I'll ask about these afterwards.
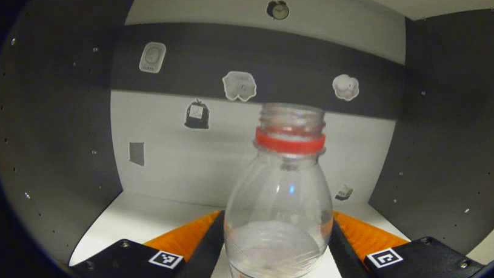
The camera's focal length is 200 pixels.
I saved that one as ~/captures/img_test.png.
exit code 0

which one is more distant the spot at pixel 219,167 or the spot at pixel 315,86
the spot at pixel 219,167
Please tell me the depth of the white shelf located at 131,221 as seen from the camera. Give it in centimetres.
24.9 cm
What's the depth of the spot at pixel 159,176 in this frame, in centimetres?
30.3 cm
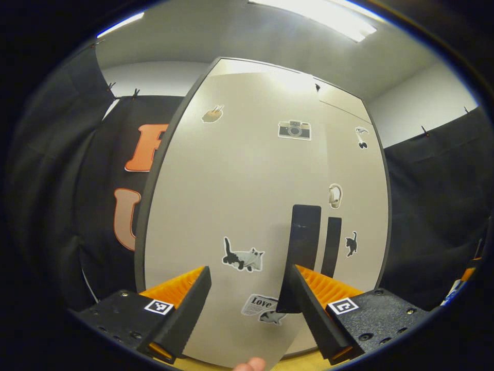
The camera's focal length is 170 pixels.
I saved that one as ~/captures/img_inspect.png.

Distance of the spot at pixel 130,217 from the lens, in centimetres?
58.1 cm
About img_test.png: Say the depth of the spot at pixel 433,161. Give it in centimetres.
18.5 cm
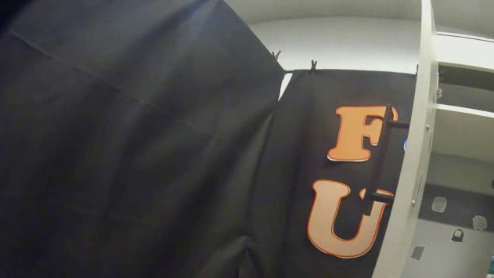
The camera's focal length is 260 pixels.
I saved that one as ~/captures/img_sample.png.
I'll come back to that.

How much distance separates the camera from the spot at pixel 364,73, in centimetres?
106.4 cm
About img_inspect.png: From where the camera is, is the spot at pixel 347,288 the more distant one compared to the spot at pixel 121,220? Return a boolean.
false
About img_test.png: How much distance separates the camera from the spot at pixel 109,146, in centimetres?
26.6 cm
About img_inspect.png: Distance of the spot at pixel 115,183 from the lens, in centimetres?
58.2 cm
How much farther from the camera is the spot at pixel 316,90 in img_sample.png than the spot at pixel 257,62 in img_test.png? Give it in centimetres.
91.5 cm
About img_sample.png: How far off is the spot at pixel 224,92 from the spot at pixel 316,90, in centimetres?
46.5 cm
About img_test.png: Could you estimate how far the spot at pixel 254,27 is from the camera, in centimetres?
21.6 cm
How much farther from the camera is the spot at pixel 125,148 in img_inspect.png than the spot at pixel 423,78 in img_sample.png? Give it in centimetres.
39.9 cm
